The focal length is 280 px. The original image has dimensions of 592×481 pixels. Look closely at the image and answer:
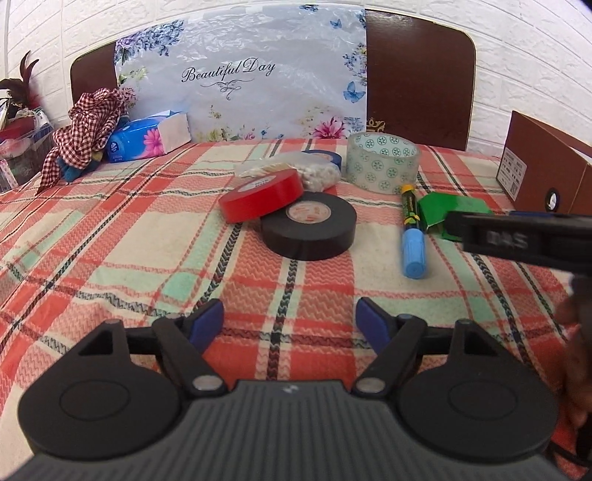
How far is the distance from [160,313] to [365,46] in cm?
47.3

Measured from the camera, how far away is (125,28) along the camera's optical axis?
14.62 inches

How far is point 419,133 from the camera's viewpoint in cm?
43.7

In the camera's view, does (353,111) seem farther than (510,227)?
Yes

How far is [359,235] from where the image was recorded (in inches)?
8.71

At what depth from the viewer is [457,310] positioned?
0.151 meters

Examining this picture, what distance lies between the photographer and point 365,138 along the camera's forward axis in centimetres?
32.6

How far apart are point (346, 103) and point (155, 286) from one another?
1.354ft

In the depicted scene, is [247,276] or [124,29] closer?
[247,276]

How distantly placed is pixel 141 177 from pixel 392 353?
1.209 feet

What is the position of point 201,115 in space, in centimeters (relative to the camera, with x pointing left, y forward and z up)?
(16.2, 46.1, 22.9)

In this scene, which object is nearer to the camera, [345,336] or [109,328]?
[109,328]

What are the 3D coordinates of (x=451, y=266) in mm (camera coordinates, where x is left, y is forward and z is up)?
(-126, 186, -22)

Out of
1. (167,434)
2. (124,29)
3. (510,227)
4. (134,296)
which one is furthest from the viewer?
(124,29)

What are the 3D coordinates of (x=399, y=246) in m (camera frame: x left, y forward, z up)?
(-0.089, 0.209, -0.006)

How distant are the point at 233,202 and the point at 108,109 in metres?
0.399

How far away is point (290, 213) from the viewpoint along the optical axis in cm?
21.9

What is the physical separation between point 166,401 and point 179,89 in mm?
525

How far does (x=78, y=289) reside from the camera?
6.67 inches

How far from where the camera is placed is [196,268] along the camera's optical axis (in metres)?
0.191

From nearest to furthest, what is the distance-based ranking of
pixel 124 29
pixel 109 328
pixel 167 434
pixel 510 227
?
pixel 167 434
pixel 109 328
pixel 510 227
pixel 124 29

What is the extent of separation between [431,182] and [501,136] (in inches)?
13.02

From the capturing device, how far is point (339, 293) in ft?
0.558
